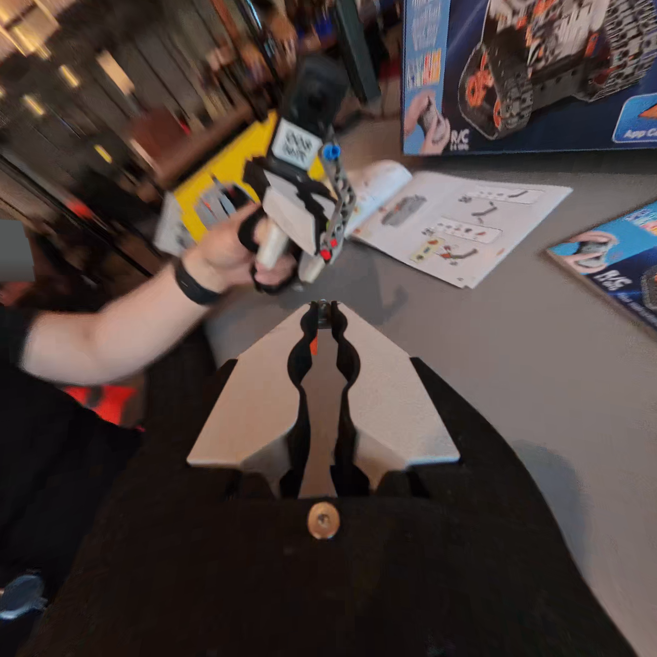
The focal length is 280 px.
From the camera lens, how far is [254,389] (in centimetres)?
8.3

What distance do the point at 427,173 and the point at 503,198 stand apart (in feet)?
0.37

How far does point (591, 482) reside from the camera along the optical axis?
12.7 centimetres

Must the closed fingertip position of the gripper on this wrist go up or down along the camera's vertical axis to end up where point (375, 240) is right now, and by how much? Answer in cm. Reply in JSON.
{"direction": "up", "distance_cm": 8.6}

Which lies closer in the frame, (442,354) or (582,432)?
(582,432)

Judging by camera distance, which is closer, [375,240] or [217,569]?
[217,569]

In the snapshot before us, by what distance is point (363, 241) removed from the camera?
32.4cm

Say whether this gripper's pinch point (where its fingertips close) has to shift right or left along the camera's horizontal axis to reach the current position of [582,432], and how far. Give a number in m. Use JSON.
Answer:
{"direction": "right", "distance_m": 0.130}

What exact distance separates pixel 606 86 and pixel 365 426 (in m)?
0.30

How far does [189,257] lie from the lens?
11.72 inches

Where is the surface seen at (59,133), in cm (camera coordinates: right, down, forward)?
(-444.4, -322.8, 455.7)

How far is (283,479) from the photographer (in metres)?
0.20

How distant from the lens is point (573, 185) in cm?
23.2

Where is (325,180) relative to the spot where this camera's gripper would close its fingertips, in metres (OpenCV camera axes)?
(-0.004, -0.267, 0.368)

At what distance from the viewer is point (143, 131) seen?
219.6 cm

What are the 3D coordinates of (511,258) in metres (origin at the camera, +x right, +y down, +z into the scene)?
(0.146, -0.056, 0.220)

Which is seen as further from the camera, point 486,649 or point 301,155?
point 301,155

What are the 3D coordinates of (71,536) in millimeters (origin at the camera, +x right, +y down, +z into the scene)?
(-244, 197, 261)

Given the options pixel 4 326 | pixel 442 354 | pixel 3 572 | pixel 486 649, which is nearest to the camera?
pixel 486 649

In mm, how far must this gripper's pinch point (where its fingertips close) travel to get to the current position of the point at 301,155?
190

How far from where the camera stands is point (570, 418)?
0.475 feet

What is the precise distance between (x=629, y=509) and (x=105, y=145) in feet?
22.50

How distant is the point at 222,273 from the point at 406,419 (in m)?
0.27

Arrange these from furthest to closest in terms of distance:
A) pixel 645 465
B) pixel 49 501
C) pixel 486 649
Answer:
1. pixel 49 501
2. pixel 645 465
3. pixel 486 649

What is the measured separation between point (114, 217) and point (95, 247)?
2261 millimetres

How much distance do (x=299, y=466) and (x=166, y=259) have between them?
7.527 ft

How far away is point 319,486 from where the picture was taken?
18.9 cm
